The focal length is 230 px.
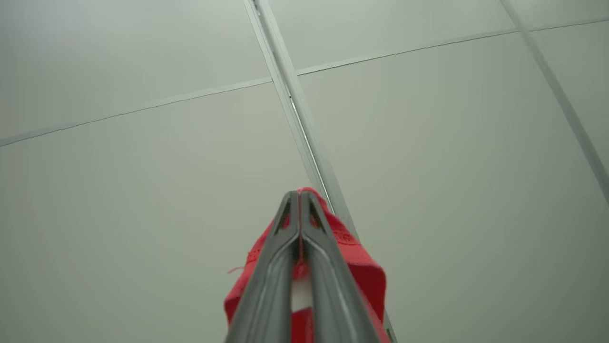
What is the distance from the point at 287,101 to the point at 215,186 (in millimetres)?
304

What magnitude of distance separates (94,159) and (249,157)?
35.6 cm

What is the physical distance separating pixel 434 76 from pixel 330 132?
42.4 cm

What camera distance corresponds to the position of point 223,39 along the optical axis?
0.662 m

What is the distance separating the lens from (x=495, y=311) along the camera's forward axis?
24.78 inches

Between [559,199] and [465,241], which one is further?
[559,199]

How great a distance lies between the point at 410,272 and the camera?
2.022ft

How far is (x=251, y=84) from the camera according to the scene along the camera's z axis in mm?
647

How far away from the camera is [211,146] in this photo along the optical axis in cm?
59.3

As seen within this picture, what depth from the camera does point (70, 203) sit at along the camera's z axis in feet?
1.642

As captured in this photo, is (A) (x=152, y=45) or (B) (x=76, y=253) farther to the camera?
(A) (x=152, y=45)

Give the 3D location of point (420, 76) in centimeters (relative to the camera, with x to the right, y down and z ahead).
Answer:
(38.1, -34.2, 75.6)

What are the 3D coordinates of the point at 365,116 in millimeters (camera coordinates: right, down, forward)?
(180, -192, 693)

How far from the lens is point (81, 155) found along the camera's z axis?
1.726 feet

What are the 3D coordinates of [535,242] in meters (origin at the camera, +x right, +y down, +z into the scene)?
(0.724, 0.194, 0.699)

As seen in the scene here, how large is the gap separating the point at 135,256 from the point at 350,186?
1.775ft

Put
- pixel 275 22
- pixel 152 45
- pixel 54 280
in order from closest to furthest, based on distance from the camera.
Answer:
pixel 54 280 < pixel 152 45 < pixel 275 22

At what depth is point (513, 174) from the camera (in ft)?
2.433

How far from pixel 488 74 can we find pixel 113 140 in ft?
3.861

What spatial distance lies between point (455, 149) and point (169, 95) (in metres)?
0.837

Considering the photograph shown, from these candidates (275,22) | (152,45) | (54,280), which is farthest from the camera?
(275,22)

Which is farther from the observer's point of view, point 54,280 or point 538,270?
point 538,270

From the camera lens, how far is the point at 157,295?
498 mm
